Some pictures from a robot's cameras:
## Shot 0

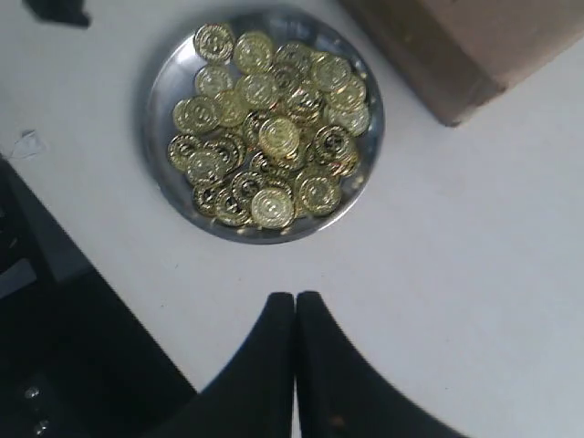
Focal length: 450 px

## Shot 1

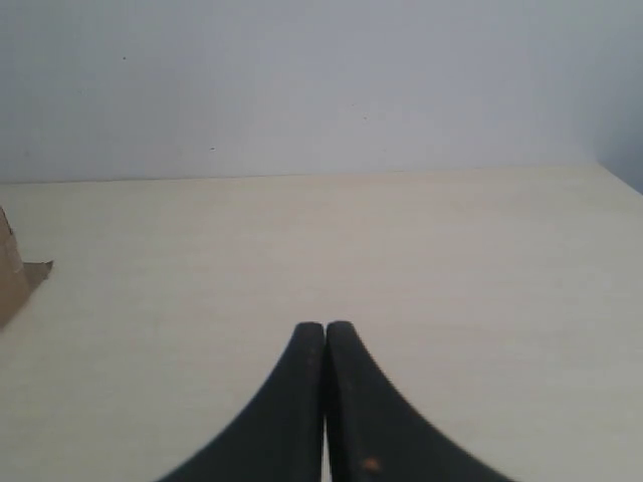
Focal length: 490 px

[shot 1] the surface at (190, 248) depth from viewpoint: 20.8 inches
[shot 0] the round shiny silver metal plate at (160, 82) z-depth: 14.9 inches
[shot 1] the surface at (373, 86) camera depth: 25.4 inches
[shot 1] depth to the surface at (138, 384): 14.2 inches
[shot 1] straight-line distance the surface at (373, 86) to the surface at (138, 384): 17.9 inches
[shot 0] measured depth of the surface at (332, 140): 14.3 inches
